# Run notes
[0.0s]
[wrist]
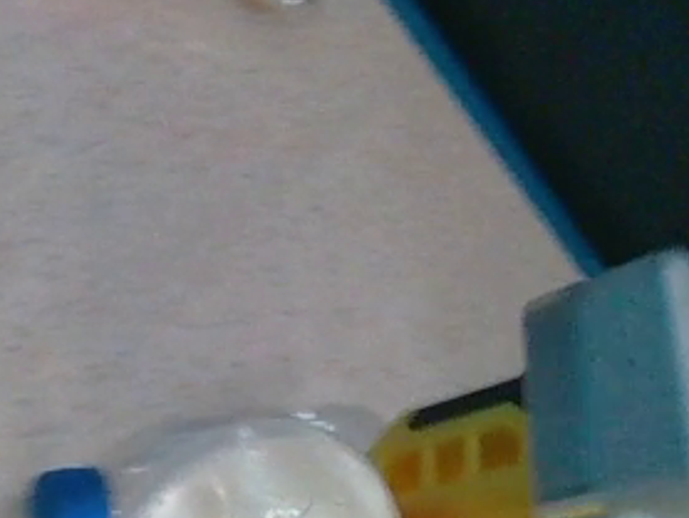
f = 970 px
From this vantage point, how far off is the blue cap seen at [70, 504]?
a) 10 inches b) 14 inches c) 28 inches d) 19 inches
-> b)
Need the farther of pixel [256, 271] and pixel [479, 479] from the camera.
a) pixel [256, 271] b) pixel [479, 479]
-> a)
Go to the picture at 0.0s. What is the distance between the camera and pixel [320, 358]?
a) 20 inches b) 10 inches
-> a)
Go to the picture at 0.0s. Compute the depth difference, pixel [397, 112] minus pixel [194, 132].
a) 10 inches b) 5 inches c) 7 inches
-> b)
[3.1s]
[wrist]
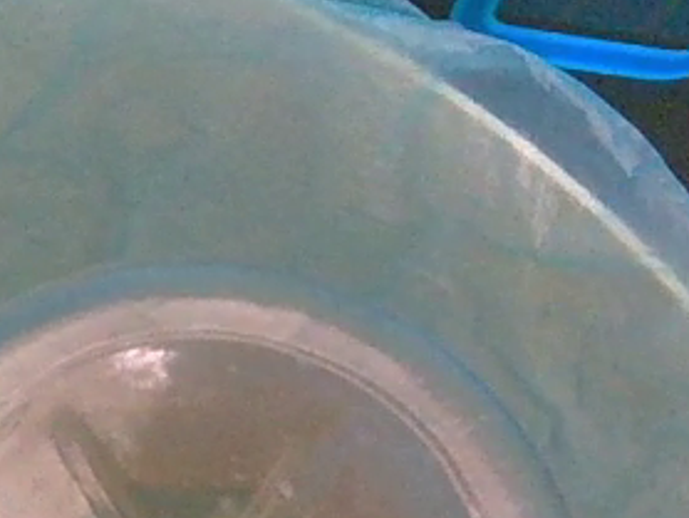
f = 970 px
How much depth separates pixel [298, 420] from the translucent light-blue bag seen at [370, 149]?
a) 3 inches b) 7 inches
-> a)
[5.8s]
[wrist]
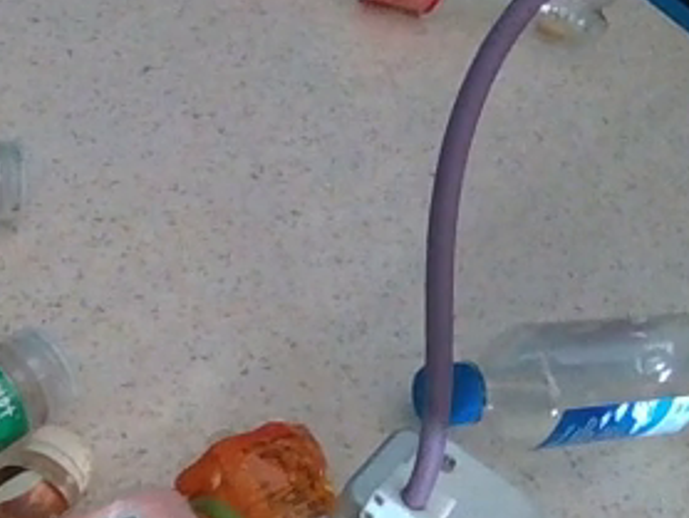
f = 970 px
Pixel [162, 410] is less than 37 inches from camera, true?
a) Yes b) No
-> a)
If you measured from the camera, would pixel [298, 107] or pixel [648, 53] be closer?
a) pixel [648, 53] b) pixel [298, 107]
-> b)
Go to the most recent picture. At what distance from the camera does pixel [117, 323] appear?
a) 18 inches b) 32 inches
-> a)
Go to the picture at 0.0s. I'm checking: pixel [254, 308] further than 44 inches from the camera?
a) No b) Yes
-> a)
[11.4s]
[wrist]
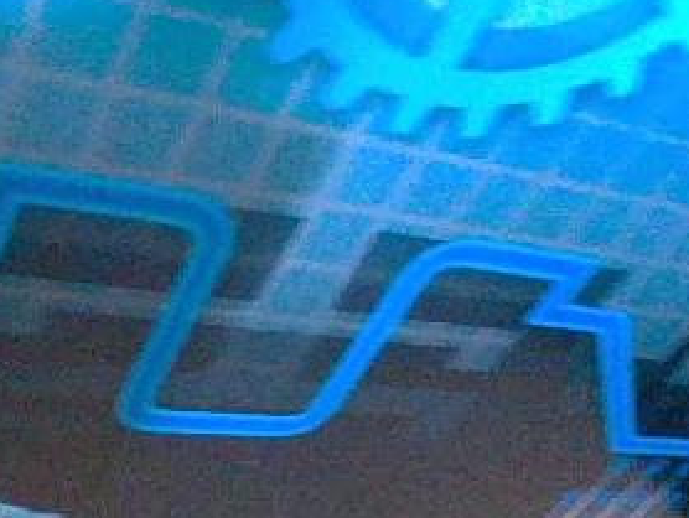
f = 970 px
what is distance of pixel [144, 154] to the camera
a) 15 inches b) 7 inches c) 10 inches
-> a)
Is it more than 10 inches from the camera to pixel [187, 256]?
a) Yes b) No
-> a)
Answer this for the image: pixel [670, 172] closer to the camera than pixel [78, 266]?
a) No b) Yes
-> a)
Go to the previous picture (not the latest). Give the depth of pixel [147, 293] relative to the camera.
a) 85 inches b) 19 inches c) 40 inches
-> b)
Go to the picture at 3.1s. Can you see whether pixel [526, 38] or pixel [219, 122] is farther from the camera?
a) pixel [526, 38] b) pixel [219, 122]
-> a)
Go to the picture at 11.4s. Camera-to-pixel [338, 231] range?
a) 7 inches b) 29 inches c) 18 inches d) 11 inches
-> c)
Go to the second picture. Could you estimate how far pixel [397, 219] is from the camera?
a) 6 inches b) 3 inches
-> a)
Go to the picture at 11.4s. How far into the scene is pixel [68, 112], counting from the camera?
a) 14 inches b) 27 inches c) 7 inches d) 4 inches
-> a)
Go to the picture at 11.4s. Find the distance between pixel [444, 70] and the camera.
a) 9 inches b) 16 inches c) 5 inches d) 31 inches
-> b)
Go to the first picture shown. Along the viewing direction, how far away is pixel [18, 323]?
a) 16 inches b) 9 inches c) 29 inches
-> a)
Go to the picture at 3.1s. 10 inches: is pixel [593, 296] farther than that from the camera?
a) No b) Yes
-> a)
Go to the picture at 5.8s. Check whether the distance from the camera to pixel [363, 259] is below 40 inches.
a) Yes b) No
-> a)
